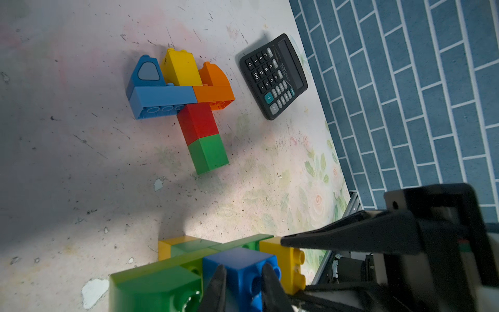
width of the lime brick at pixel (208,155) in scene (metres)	0.043
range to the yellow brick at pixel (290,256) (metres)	0.129
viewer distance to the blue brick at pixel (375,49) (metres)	0.470
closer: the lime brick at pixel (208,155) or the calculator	lime brick
